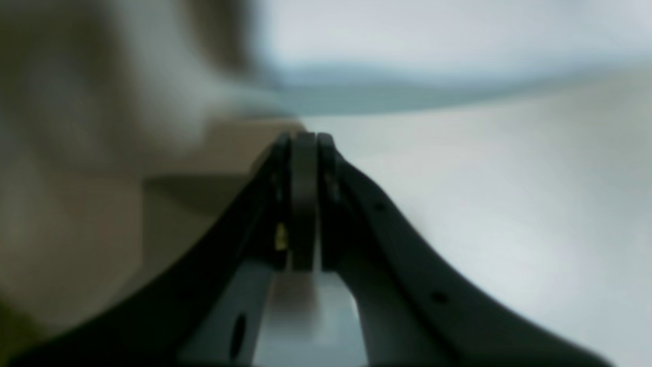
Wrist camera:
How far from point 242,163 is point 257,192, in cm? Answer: 3.9 centimeters
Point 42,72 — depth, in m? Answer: 0.113 meters
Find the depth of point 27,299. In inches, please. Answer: 4.6 inches
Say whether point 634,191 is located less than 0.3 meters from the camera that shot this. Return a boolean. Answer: true
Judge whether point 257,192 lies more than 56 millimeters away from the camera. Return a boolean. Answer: true
